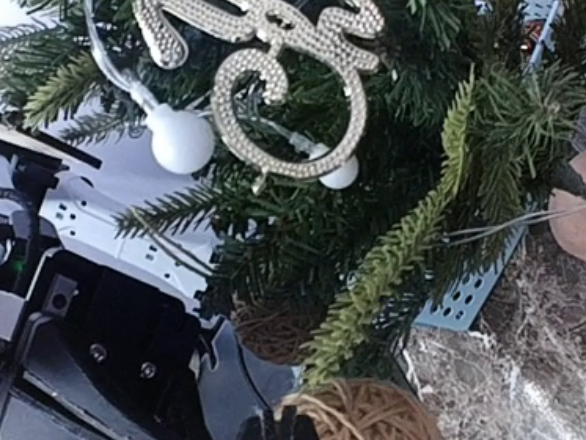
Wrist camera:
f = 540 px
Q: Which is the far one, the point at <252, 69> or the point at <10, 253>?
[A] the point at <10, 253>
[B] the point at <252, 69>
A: [A]
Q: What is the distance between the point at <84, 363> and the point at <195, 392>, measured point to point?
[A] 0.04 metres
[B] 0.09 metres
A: [A]
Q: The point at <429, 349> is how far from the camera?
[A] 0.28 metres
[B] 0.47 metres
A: [B]
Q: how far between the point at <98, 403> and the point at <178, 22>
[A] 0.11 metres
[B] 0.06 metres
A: [A]
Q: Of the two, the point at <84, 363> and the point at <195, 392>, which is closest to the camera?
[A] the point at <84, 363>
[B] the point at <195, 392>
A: [A]
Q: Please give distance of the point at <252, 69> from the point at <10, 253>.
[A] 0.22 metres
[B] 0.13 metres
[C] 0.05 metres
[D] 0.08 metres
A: [A]
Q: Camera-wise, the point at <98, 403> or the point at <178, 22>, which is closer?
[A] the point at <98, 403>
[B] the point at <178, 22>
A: [B]
